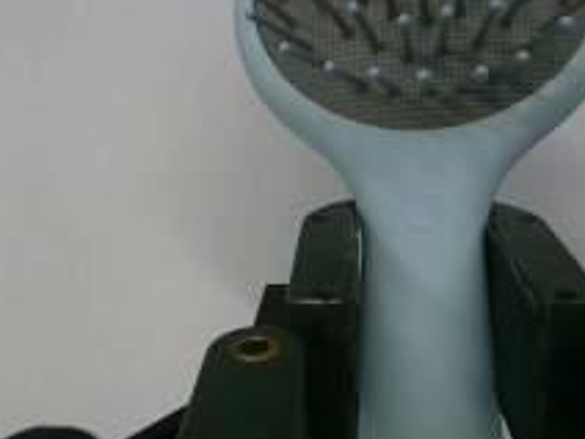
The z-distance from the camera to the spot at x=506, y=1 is 9.0 cm.
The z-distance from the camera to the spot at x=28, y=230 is 19.4 cm.
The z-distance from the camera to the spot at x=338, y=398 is 7.5 cm.
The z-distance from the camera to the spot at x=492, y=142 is 9.1 cm.
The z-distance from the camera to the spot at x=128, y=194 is 19.7 cm.
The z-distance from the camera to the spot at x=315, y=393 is 7.5 cm.
